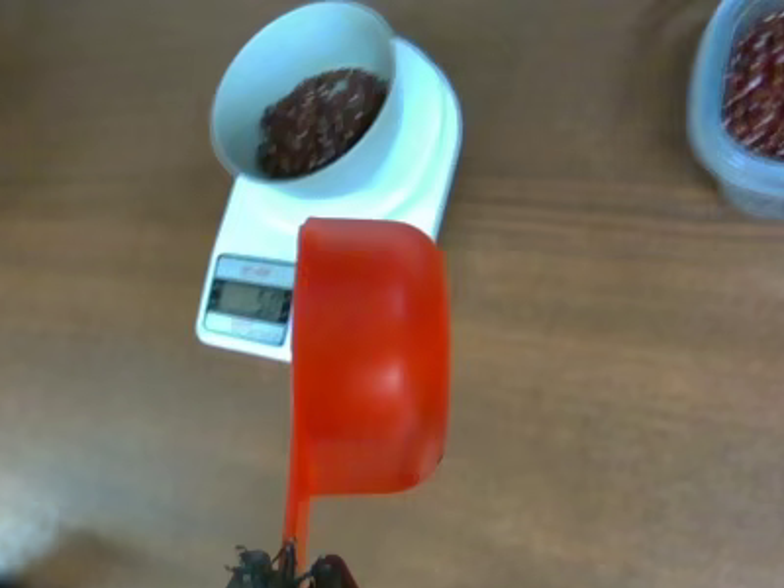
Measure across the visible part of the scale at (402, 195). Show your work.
Real size ≈ 22.8 cm
Opposite edges: (197, 330), (458, 101)
Size in pixels = √((458 - 197)² + (330 - 101)²) = 347 px
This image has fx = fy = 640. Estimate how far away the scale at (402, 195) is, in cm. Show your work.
Depth = focal length · real size / size in pixels = 640 · 22.8 / 347 = 42.1 cm
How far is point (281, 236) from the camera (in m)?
0.428
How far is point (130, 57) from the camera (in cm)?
58.4
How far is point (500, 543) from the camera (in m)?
0.343
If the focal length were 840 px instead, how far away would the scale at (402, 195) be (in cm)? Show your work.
Depth = focal length · real size / size in pixels = 840 · 22.8 / 347 = 55.2 cm
